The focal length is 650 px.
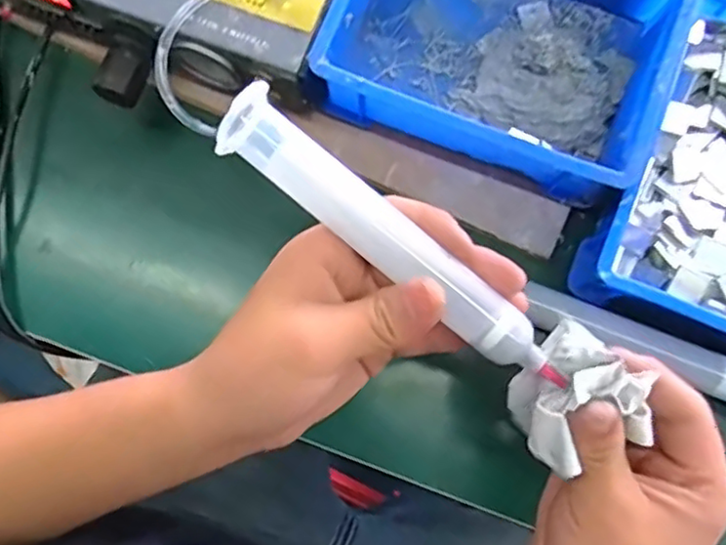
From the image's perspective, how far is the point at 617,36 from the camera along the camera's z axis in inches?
16.94

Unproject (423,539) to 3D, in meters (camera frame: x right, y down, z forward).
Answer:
(0.055, 0.241, 0.585)

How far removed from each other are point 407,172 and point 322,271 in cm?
14.9

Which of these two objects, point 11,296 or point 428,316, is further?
point 11,296

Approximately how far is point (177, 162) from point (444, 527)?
39.4cm

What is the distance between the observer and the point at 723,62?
0.401m

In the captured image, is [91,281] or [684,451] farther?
[91,281]

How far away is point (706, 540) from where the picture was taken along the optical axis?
289 millimetres

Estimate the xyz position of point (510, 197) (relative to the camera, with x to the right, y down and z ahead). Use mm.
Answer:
(95, -48, 417)

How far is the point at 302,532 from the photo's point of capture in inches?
21.30

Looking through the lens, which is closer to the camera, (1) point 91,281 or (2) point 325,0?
(2) point 325,0

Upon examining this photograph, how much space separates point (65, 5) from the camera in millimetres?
389

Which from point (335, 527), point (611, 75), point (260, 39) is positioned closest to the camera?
point (260, 39)

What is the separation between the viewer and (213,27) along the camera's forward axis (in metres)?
0.367

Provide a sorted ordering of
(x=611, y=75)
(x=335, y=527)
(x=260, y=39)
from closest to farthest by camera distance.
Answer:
(x=260, y=39) → (x=611, y=75) → (x=335, y=527)

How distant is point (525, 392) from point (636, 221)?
15.6cm

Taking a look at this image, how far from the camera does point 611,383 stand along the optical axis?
0.271 m

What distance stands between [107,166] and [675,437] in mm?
374

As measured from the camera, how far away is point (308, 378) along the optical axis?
0.925 feet

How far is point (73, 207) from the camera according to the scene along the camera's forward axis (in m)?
0.431

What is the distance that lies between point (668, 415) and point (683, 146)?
200 millimetres

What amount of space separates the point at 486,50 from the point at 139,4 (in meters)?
0.217

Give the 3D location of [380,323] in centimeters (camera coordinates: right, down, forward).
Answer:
(0.7, 2.2, 27.6)
